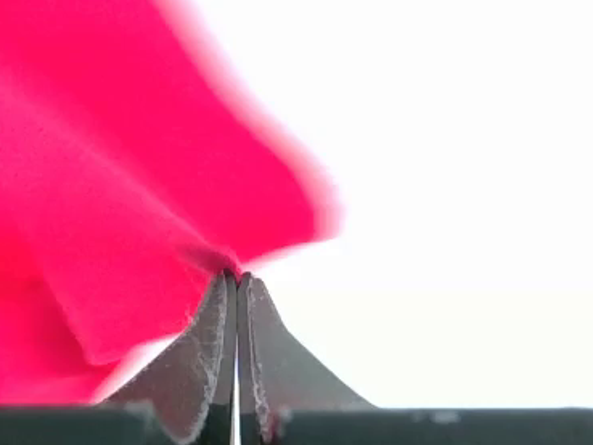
1. which of point (240, 156) and point (415, 219) does the camera see from farther away
Reply in plain English.
I think point (415, 219).
2. 0.2 metres — is point (278, 288) closer than that to the camera?
No.
3. Camera distance of point (384, 389), in m? Reply in plain English.
0.408 metres, roughly.
4. From where this photo was taken, how far away is point (521, 108), in m? Reply in plain English.
The depth is 0.438 metres.
